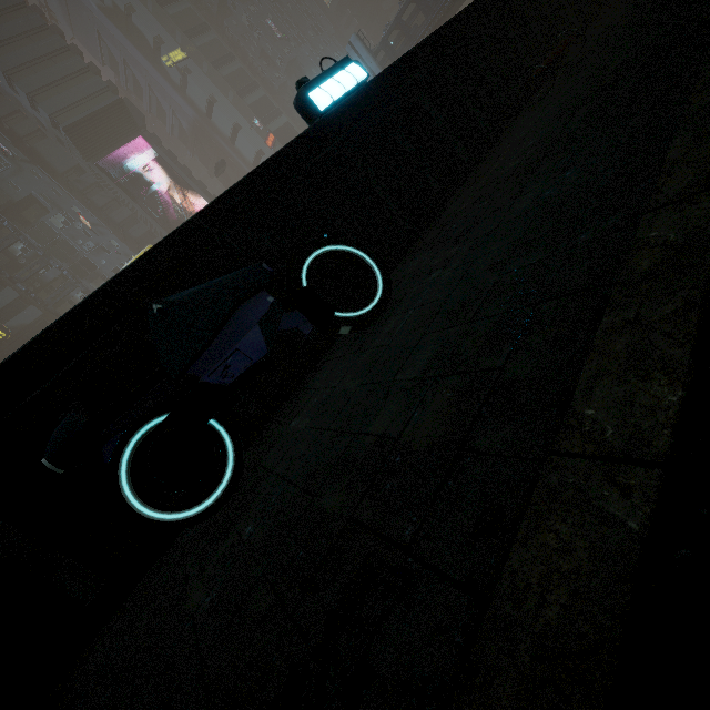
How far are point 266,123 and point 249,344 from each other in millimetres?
80629

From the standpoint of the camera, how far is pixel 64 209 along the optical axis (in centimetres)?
4788

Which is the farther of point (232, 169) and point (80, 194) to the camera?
point (232, 169)

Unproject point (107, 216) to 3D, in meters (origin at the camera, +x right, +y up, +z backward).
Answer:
(-36.82, 20.51, -52.72)

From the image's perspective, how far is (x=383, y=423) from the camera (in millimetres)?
1950

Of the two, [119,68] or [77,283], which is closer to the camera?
[77,283]

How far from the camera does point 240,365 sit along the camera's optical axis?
292cm

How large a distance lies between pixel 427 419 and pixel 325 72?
16.9ft

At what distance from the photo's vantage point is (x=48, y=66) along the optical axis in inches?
1785

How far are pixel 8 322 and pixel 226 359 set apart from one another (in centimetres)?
5525

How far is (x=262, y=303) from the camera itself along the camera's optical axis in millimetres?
3211

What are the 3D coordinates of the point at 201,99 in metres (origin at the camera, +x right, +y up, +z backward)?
(-29.30, 48.76, -67.69)

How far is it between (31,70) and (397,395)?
226 ft

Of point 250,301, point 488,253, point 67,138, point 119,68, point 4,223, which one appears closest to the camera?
point 488,253

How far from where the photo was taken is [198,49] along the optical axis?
210ft

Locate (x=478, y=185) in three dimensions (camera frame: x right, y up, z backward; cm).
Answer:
(163, 222, -466)

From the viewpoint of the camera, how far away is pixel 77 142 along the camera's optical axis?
46781 mm

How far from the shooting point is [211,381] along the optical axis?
280 cm

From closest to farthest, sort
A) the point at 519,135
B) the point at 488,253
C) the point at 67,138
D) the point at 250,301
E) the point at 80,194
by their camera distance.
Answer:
the point at 488,253, the point at 250,301, the point at 519,135, the point at 67,138, the point at 80,194

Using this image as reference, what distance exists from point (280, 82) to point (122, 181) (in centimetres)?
3912

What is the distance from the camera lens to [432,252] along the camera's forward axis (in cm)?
391

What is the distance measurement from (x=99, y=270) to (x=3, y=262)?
9731 mm

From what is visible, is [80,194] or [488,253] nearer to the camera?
[488,253]
